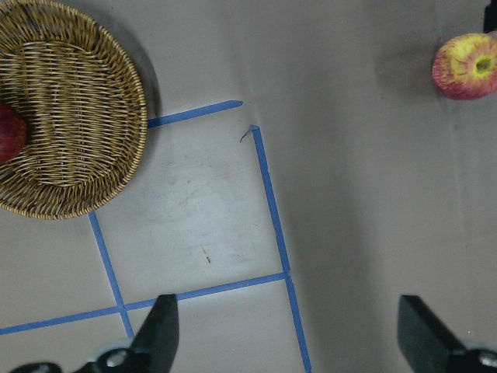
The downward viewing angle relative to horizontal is 78 degrees.
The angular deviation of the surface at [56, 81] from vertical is 90 degrees.
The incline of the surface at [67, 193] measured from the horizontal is 43 degrees.
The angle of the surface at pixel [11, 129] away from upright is 11 degrees.
